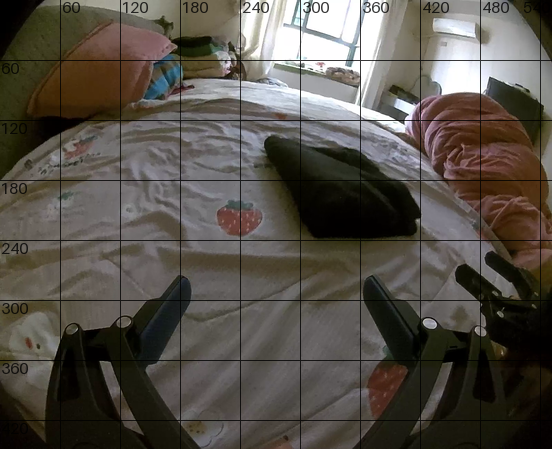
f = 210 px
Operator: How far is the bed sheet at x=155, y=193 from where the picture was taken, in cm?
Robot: 26.4 centimetres.
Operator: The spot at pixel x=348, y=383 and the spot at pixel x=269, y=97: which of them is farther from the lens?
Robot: The spot at pixel x=269, y=97.
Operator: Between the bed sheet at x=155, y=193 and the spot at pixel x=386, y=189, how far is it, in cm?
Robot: 33.8 centimetres.
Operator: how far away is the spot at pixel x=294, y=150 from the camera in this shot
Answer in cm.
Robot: 34.2 centimetres.
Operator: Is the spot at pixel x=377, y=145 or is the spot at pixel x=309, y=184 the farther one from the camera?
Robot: The spot at pixel x=377, y=145.
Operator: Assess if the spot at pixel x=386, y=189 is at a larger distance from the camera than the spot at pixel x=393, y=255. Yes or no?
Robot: Yes.
